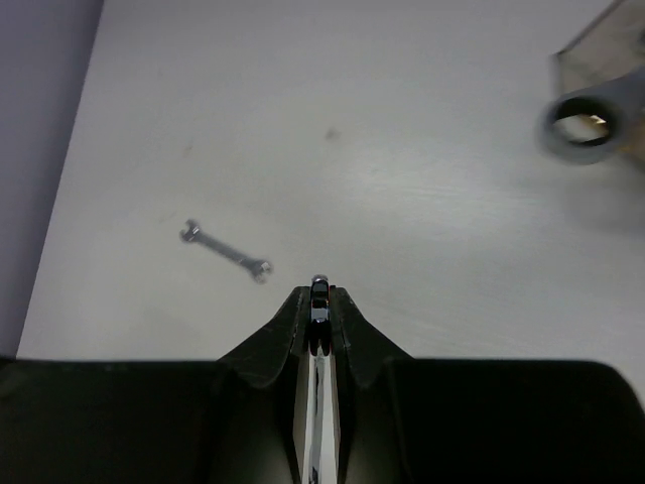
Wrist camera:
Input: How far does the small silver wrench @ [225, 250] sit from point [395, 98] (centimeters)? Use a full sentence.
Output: The Euclidean distance from point [395, 98] to the small silver wrench @ [225, 250] measures 22.2 cm.
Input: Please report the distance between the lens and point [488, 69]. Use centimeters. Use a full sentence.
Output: From the viewpoint of this photo, point [488, 69] is 29.9 cm away.
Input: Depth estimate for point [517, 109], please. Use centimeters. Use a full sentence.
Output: The z-distance from the camera to point [517, 109] is 28.4 cm.
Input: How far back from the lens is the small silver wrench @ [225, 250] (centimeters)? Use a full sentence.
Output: The depth of the small silver wrench @ [225, 250] is 41.3 cm.
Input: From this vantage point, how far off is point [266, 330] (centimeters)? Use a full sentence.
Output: The image puts point [266, 330] at a depth of 9.9 cm.
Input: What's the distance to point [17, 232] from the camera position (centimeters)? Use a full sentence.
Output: Seen from the camera, point [17, 232] lies at a depth of 62.4 cm.
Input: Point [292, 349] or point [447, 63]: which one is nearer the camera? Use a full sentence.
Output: Comparing how far point [292, 349] and point [447, 63] are from the camera, the nearer is point [292, 349].
